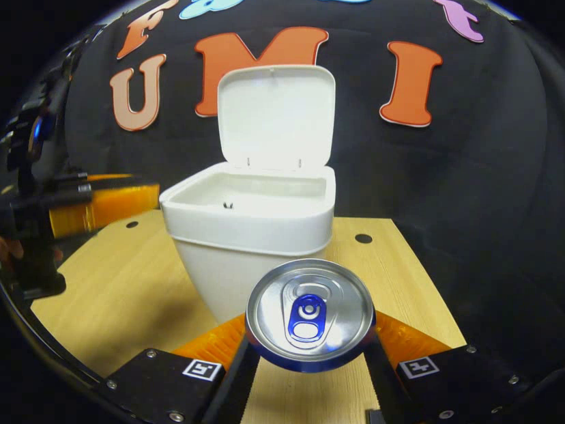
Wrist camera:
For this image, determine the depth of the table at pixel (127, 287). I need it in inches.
Approx. 15.2 inches.
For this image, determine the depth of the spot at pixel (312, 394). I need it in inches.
Approx. 8.1 inches.
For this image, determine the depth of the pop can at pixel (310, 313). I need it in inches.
Approx. 3.8 inches.
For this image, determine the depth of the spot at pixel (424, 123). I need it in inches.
Approx. 17.9 inches.
